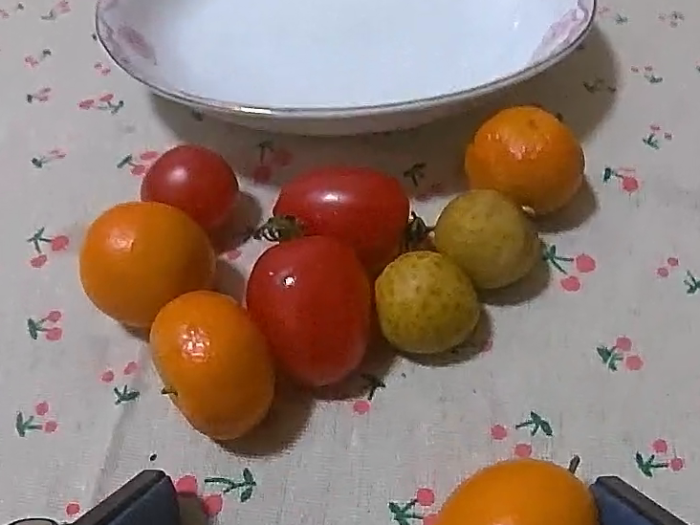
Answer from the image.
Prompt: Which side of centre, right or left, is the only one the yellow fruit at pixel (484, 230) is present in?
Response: right

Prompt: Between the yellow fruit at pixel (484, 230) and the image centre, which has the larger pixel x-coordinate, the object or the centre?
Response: the object

